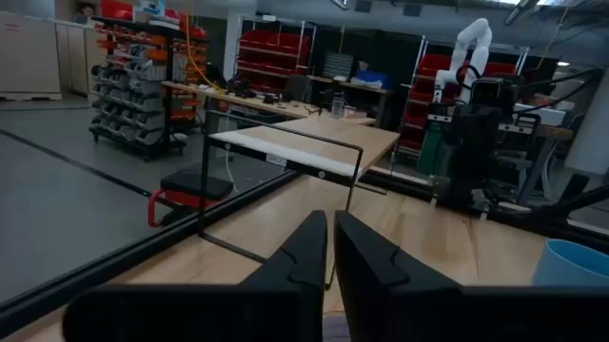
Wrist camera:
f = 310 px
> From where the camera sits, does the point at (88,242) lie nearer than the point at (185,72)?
yes
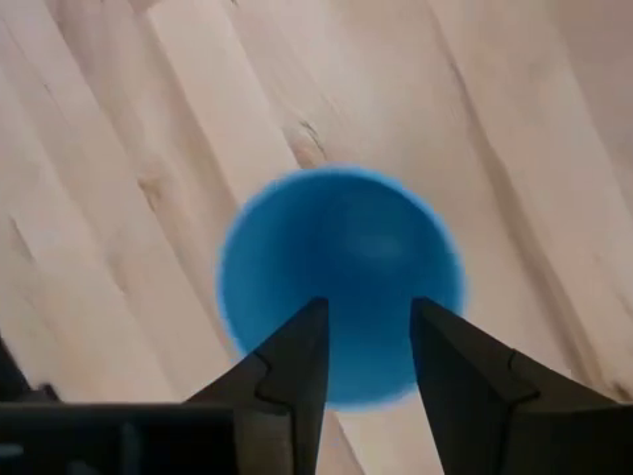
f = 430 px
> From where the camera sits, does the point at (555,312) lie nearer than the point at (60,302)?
yes
